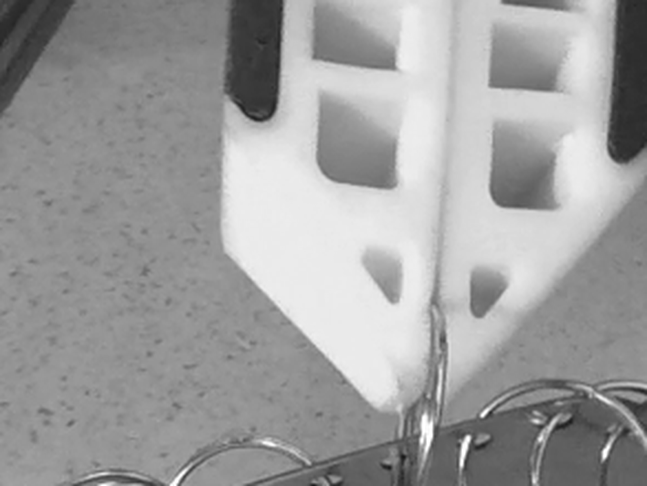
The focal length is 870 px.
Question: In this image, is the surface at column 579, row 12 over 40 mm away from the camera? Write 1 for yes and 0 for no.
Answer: 1

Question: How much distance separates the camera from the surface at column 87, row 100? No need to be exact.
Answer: 447 mm

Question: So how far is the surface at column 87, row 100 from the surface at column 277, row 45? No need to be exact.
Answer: 374 mm

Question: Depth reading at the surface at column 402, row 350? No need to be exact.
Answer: 95 mm

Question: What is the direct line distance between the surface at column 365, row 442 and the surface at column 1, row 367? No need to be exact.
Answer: 162 mm

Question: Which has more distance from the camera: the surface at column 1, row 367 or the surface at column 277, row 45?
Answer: the surface at column 1, row 367

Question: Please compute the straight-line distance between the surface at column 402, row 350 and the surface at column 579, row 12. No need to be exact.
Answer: 46 mm

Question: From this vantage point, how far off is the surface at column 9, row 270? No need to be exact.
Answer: 362 mm

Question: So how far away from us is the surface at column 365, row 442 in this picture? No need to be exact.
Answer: 397 mm

